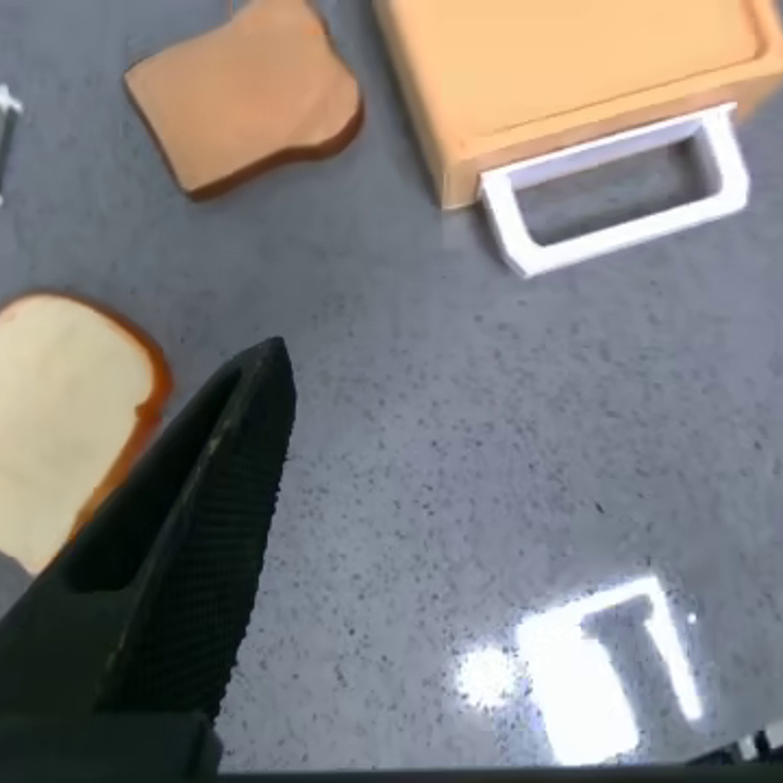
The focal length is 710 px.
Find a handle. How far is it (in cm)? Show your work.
Pixel: (707, 127)
Edges: (495, 228), (741, 156)
Size in the image = sqrt((741 - 495)^2 + (228 - 156)^2) = 256 px
Physical size ≈ 14.7 cm
Distance = focal length * physical size / size in the image = 710 * 14.7 / 256 = 40.8 cm
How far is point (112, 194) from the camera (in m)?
0.400
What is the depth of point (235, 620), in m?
0.091
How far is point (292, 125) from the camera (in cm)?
39.3
